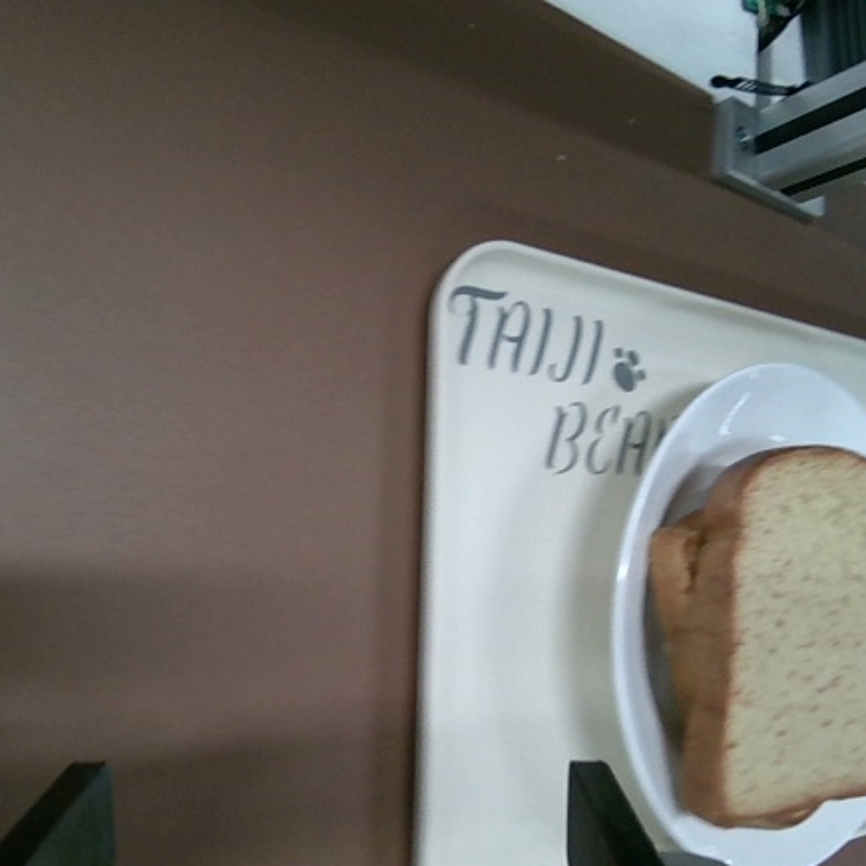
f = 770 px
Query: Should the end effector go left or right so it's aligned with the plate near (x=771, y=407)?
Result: right
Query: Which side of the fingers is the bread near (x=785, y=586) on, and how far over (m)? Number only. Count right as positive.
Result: 0.160
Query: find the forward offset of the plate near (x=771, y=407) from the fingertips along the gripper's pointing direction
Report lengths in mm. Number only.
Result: 193
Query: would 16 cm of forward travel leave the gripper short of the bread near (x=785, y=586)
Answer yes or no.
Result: No
